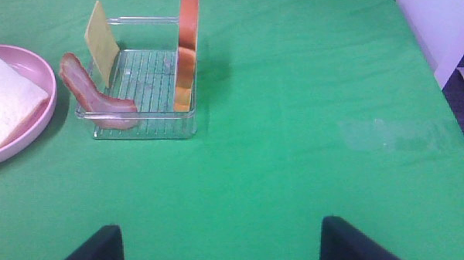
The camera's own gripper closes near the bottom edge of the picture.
In which lateral direction, left or right, does the bacon at column 93, row 101 sit relative to the gripper? Answer: left
In this image, how far are the gripper's fingertips from the white bread slice at column 5, row 99? Answer: 43.9 cm
How far ahead along the tool axis is the bacon at column 93, row 101 from the TCP? Answer: 33.9 cm
